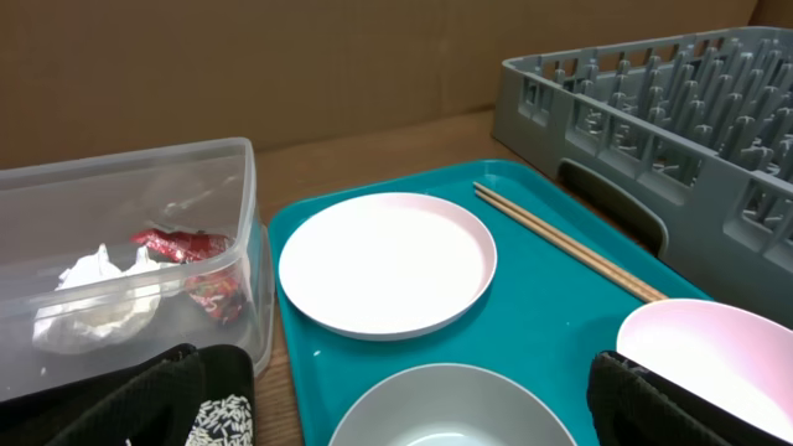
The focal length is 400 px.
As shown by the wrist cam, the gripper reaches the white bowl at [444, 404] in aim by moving down.
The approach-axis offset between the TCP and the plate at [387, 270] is 231 millimeters.
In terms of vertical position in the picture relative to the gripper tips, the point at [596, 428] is further down.
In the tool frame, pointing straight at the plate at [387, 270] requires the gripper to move down.
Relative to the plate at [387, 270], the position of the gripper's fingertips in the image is lower.
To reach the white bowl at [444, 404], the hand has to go right.
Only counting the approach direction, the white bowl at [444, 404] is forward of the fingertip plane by 90 millimeters.
